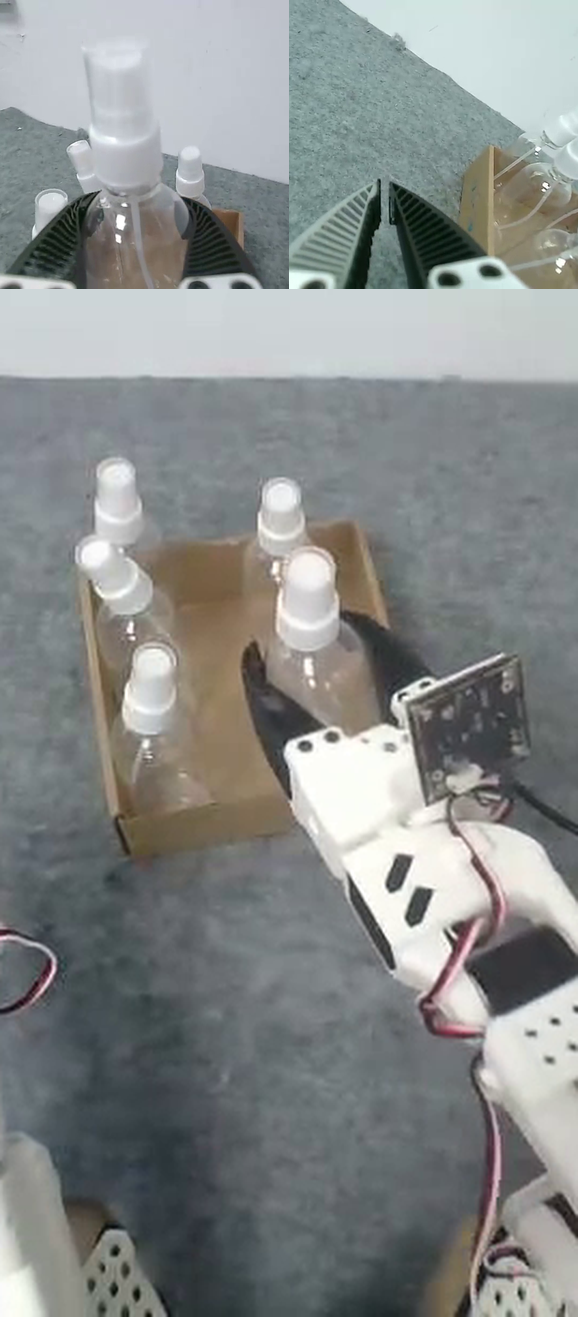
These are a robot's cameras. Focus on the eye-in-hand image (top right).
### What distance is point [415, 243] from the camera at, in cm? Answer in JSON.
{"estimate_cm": 9.2}

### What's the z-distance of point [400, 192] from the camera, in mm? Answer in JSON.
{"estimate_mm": 127}

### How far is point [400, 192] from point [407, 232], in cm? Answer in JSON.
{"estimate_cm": 3.1}

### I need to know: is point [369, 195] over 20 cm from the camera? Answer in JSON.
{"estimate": false}

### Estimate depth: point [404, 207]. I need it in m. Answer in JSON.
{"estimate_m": 0.114}

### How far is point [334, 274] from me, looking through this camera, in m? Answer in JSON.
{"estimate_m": 0.076}

